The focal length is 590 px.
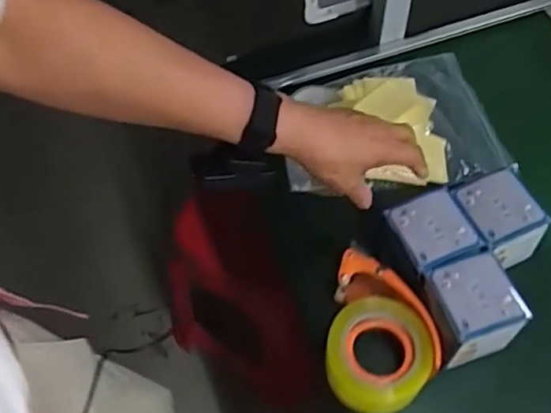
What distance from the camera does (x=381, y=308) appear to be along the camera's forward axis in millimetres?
646

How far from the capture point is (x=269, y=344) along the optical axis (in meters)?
1.191

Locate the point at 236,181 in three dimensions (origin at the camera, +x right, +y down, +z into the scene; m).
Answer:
(-0.067, -0.043, 1.038)

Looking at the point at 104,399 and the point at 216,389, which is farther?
the point at 216,389

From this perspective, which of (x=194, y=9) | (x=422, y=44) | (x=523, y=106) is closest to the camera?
(x=194, y=9)

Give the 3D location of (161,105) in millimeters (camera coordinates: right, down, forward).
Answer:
(-84, -75, 442)

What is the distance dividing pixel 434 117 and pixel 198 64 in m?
0.486

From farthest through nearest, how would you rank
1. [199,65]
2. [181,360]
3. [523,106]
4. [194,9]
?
1. [181,360]
2. [523,106]
3. [194,9]
4. [199,65]

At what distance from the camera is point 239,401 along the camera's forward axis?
1223 mm

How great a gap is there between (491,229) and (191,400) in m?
0.812

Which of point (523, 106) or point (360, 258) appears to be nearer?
point (360, 258)

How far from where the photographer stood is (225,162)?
495mm

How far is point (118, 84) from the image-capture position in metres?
0.422

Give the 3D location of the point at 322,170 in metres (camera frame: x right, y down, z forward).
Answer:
(0.041, -0.032, 0.522)

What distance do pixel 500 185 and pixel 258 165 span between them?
12.50 inches

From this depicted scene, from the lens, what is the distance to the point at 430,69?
913mm

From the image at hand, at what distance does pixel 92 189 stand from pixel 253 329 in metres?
0.418

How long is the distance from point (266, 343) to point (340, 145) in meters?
0.754

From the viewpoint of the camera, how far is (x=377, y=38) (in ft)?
3.024

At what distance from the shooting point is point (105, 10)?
0.410m

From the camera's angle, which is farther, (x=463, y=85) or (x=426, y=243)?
(x=463, y=85)

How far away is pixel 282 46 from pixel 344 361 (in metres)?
0.541

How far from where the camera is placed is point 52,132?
0.616 m
